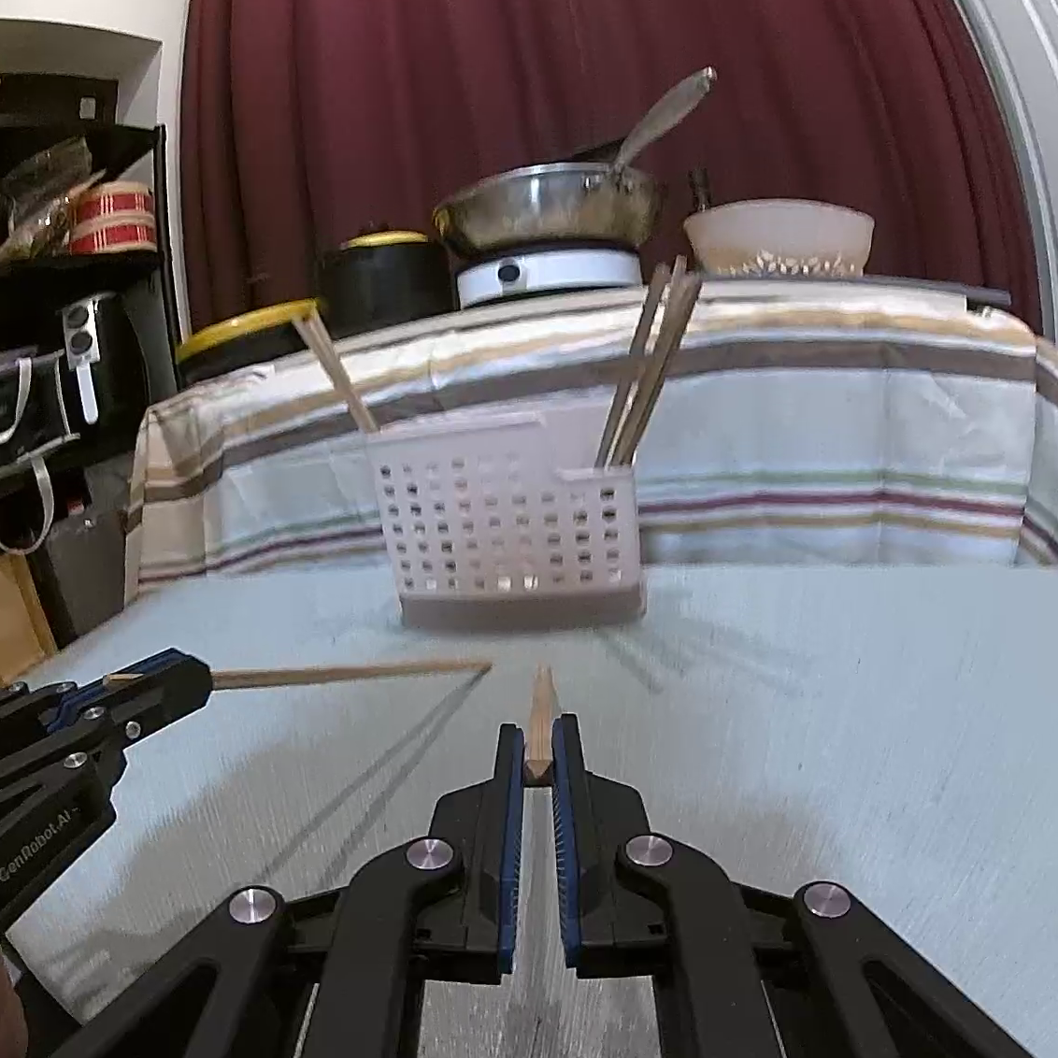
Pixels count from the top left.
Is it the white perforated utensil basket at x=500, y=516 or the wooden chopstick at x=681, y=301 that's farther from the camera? My answer is the white perforated utensil basket.
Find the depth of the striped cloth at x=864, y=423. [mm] Roughly 445 millimeters from the viewpoint.
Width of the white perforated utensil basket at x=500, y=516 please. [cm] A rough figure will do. About 18 centimeters.
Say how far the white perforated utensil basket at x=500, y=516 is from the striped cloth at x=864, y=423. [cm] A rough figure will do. Approximately 35 centimeters.
